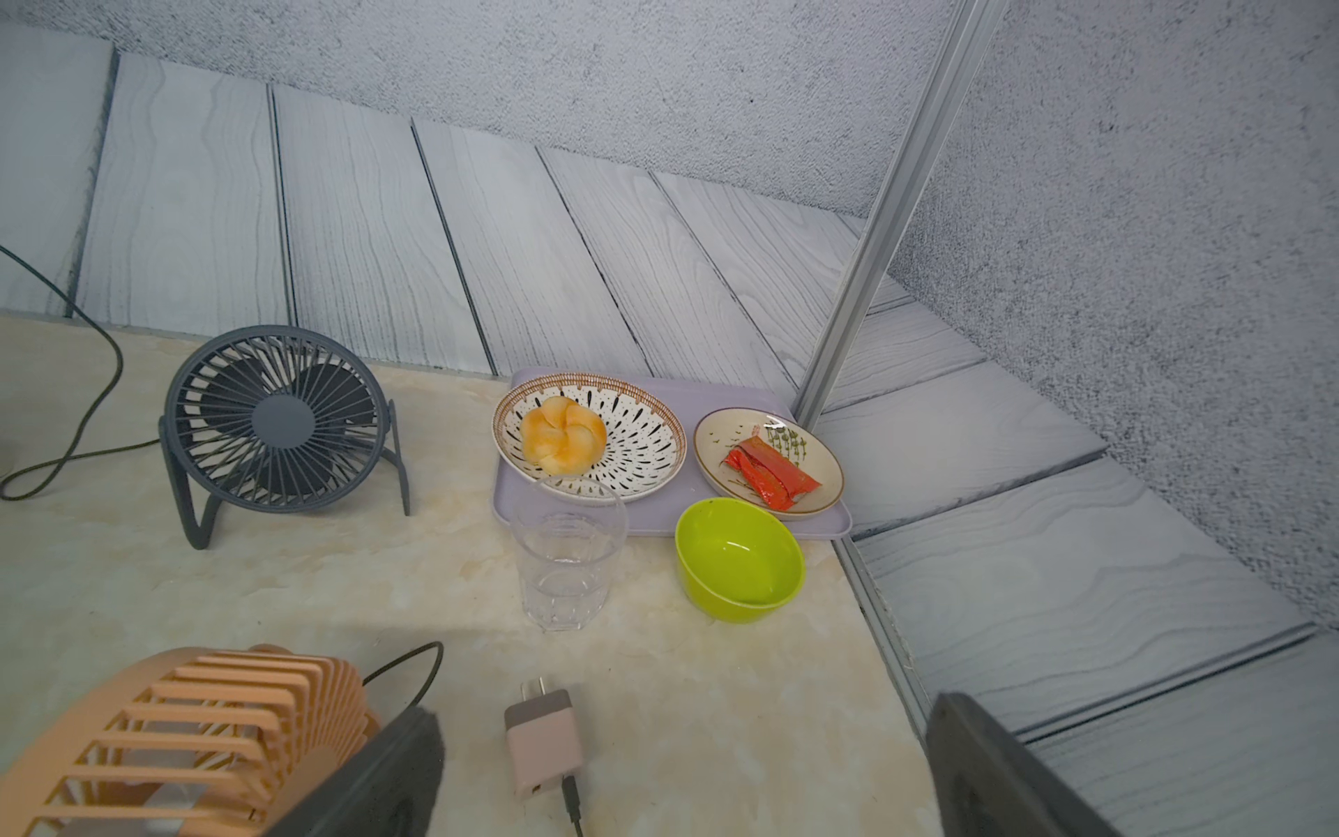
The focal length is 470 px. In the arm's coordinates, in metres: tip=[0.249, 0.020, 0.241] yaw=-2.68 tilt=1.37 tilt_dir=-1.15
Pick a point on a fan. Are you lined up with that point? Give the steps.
Fan: at (276, 420)
Going straight down, the gripper lands: below the image
Error right in the image ≈ -0.254 m
Error up in the image ≈ 0.227 m
Image right, in the arm's axes = (cos(yaw), sin(yaw)) = (cos(-2.68), sin(-2.68)) = (-0.895, -0.445)
Image up, in the arm's axes = (-sin(yaw), cos(yaw)) = (0.445, -0.895)
Move = error right × image right + error up × image up = -0.254 × (-0.895, -0.445) + 0.227 × (0.445, -0.895) = (0.328, -0.090) m
Goal = tip + move = (0.249, 0.020) + (0.328, -0.090) = (0.577, -0.070) m
Distance to move = √(0.328² + (-0.090)²) = 0.340 m
Lined up (within 0.02 m)? 0.340 ≥ 0.02, so no
